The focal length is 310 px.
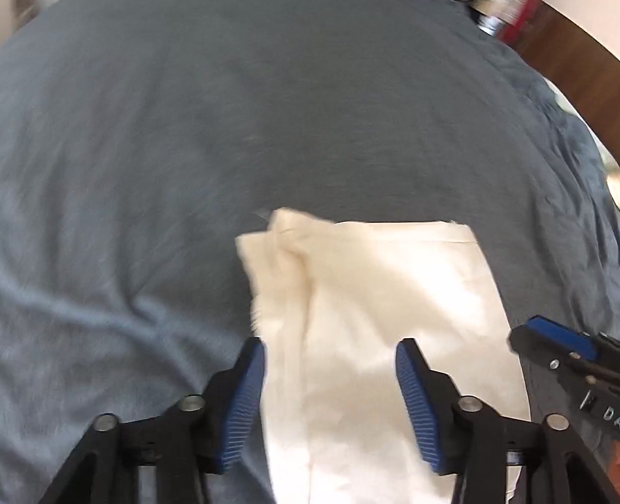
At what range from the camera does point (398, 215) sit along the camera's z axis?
27.0cm

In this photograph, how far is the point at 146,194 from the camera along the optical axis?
0.213m

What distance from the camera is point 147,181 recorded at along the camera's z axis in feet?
0.713

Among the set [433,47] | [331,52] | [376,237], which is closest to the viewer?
[376,237]

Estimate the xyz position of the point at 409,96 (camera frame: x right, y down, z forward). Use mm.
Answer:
(143, -232, 402)

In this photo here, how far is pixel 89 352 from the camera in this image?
153mm

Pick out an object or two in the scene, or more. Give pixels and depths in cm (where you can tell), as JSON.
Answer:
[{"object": "blue bed", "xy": [132, 125], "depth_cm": 23.9}, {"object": "cream pants", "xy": [385, 327]}]

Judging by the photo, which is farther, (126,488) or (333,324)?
(333,324)

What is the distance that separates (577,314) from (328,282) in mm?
380

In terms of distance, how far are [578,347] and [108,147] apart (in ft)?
1.262

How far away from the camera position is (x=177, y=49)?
1.046 feet

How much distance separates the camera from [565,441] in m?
0.046

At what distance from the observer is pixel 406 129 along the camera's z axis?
348 mm

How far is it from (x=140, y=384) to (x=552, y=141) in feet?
3.027

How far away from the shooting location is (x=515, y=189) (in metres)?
0.381

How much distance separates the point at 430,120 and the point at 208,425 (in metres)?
0.438

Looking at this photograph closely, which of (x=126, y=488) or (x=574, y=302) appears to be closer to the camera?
(x=126, y=488)

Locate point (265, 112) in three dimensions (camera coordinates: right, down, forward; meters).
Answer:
(-0.046, -0.141, 0.289)
